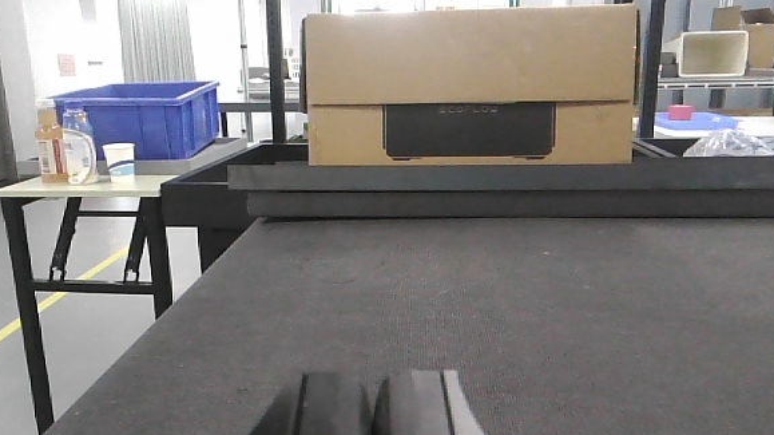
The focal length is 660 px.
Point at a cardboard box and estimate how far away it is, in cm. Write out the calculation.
Pixel: (469, 84)
Opposite edges: (301, 87), (634, 84)
Size in pixels = √((634 - 301)² + (87 - 84)²) = 333 px
Actual size ≈ 48.4 cm
Depth = focal length · actual size / size in pixels = 660 · 48.4 / 333 = 95.9 cm
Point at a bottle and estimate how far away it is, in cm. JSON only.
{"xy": [54, 149], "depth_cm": 153.7}
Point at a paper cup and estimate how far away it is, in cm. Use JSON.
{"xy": [119, 158], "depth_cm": 145.9}
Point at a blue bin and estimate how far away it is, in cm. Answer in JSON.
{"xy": [142, 117], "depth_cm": 153.7}
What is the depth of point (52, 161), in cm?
157.6
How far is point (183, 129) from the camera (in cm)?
151.9
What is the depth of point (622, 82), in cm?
93.8
